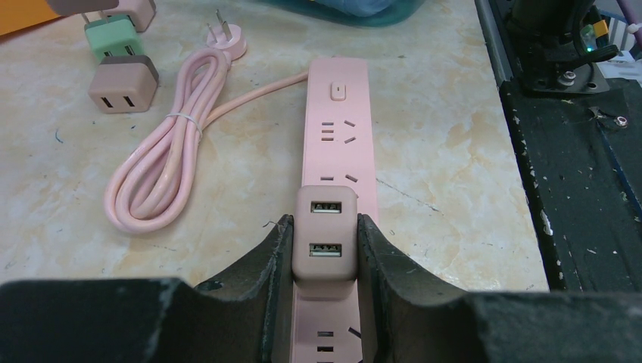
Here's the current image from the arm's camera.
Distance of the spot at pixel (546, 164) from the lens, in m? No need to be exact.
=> 0.24 meters
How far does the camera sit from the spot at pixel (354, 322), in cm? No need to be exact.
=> 16 centimeters
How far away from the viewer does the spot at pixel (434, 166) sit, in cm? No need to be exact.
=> 24 centimeters
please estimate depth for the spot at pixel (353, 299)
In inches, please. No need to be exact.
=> 6 inches
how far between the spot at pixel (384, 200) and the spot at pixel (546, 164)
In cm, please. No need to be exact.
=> 13 centimeters
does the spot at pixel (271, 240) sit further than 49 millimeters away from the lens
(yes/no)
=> Yes
